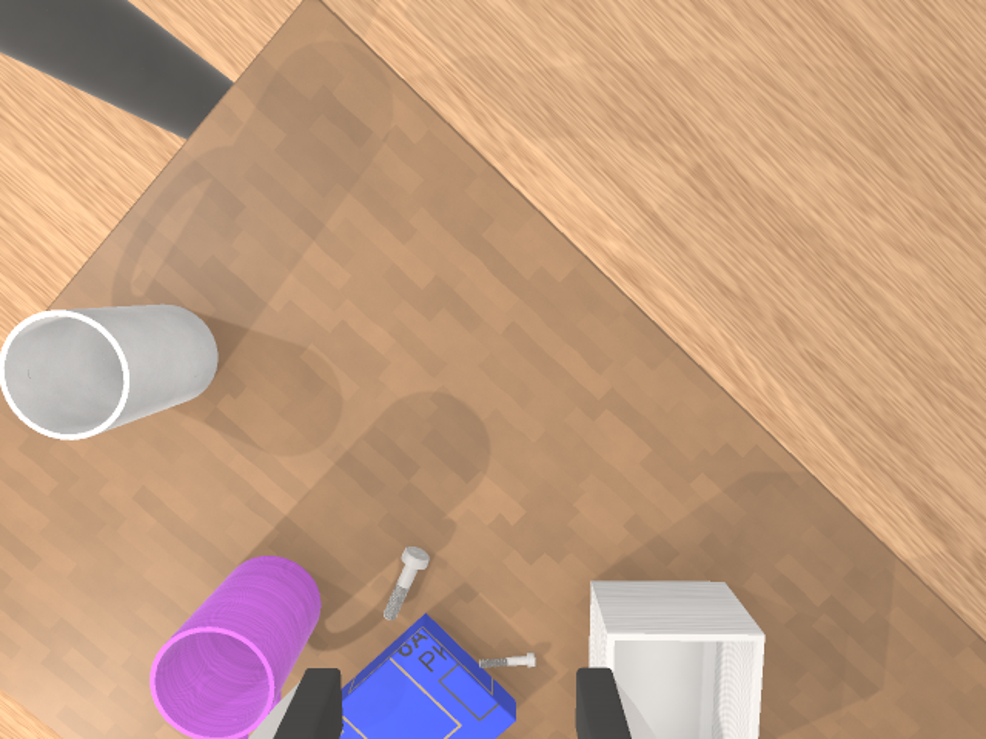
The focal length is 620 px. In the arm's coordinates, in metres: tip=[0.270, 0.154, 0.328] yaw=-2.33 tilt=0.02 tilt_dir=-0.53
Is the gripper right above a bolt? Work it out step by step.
Bolt: at (405, 579)
Going straight down, the gripper lands at: (484, 439)
Offset right in the picture ≈ -0.055 m
Offset up in the picture ≈ -0.098 m
Picture right, in the arm's axes = (cos(yaw), sin(yaw)) = (cos(-2.33), sin(-2.33)) = (-0.688, -0.725)
Picture up, in the arm's axes = (-sin(yaw), cos(yaw)) = (0.725, -0.688)
Move = offset right × picture right + offset up × picture up = -0.055 × (-0.688, -0.725) + (-0.098) × (0.725, -0.688) = (-0.033, 0.107) m
Goal = tip + move = (0.270, 0.154) + (-0.033, 0.107) = (0.237, 0.261) m
Length of the move = √((-0.033)² + 0.107²) = 0.112 m
Lined up (within 0.02 m)? 0.112 ≥ 0.02, so no
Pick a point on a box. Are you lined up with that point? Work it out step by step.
Box: at (425, 692)
Going straight down, the gripper lands at: (484, 439)
Offset right in the picture ≈ -0.042 m
Offset up in the picture ≈ -0.176 m
Picture right, in the arm's axes = (cos(yaw), sin(yaw)) = (cos(-2.33), sin(-2.33)) = (-0.688, -0.725)
Picture up, in the arm's axes = (-sin(yaw), cos(yaw)) = (0.725, -0.688)
Move = offset right × picture right + offset up × picture up = -0.042 × (-0.688, -0.725) + (-0.176) × (0.725, -0.688) = (-0.099, 0.152) m
Goal = tip + move = (0.270, 0.154) + (-0.099, 0.152) = (0.171, 0.306) m
Length of the move = √((-0.099)² + 0.152²) = 0.181 m
Lined up (within 0.02 m)? 0.181 ≥ 0.02, so no
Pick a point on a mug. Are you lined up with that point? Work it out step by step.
Mug: at (224, 668)
Going straight down, the gripper lands at: (484, 439)
Offset right in the picture ≈ -0.175 m
Offset up in the picture ≈ -0.150 m
Picture right, in the arm's axes = (cos(yaw), sin(yaw)) = (cos(-2.33), sin(-2.33)) = (-0.688, -0.725)
Picture up, in the arm's axes = (-sin(yaw), cos(yaw)) = (0.725, -0.688)
Move = offset right × picture right + offset up × picture up = -0.175 × (-0.688, -0.725) + (-0.150) × (0.725, -0.688) = (0.012, 0.230) m
Goal = tip + move = (0.270, 0.154) + (0.012, 0.230) = (0.282, 0.384) m
Length of the move = √(0.012² + 0.230²) = 0.230 m
Lined up (within 0.02 m)? 0.230 ≥ 0.02, so no
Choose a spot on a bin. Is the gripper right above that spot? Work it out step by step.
Bin: at (680, 672)
Going straight down, the gripper lands at: (484, 439)
Offset right in the picture ≈ 0.142 m
Offset up in the picture ≈ -0.174 m
Picture right, in the arm's axes = (cos(yaw), sin(yaw)) = (cos(-2.33), sin(-2.33)) = (-0.688, -0.725)
Picture up, in the arm's axes = (-sin(yaw), cos(yaw)) = (0.725, -0.688)
Move = offset right × picture right + offset up × picture up = 0.142 × (-0.688, -0.725) + (-0.174) × (0.725, -0.688) = (-0.224, 0.017) m
Goal = tip + move = (0.270, 0.154) + (-0.224, 0.017) = (0.046, 0.171) m
Length of the move = √((-0.224)² + 0.017²) = 0.225 m
Lined up (within 0.02 m)? 0.225 ≥ 0.02, so no
